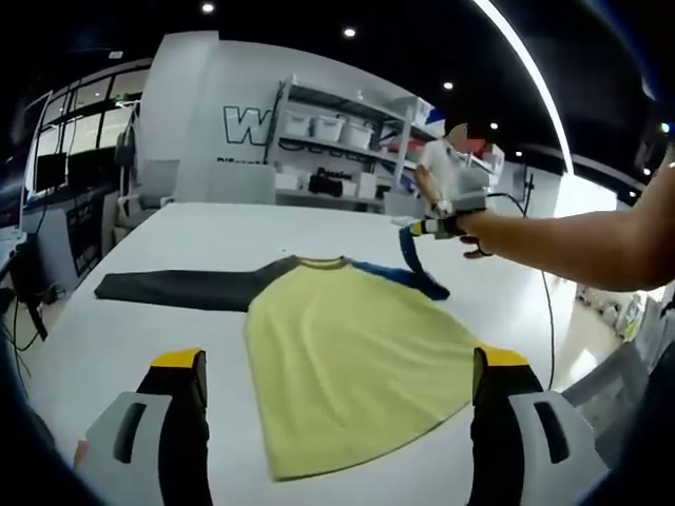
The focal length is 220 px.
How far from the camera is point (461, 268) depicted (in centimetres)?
68.1

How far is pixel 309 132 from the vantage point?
205.2 cm

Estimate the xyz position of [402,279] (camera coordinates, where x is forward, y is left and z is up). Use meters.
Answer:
(0.494, -0.135, -0.062)

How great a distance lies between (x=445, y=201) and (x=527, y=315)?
1.169 meters

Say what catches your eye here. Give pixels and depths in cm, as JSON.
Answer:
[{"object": "white table", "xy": [190, 227], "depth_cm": 57.6}, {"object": "dark sleeve", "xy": [174, 288], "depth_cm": 29.2}, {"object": "yellow shirt", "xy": [348, 358], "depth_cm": 25.7}]

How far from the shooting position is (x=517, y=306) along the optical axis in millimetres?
468

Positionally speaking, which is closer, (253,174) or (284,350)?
(284,350)

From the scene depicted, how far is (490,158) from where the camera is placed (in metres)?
3.909

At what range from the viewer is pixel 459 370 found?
0.823 feet

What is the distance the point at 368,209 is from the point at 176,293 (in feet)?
9.627

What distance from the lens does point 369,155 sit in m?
2.410

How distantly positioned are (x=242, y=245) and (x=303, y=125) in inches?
73.09

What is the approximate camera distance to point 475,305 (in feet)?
1.468

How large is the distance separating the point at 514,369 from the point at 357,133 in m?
2.446

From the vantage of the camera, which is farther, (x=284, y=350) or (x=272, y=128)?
(x=272, y=128)

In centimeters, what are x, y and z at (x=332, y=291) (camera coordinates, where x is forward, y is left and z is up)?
(40.0, 1.8, -7.0)

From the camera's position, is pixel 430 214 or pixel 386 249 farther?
pixel 430 214

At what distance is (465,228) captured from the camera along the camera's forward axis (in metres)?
0.324
